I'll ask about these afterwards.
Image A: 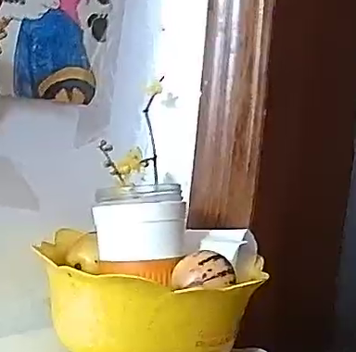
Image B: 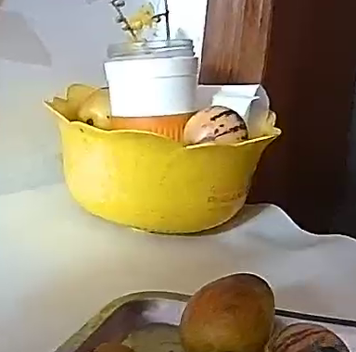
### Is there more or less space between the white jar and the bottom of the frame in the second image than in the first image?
more

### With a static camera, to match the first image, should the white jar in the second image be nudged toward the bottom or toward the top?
toward the bottom

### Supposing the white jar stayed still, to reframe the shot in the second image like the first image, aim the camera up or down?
up

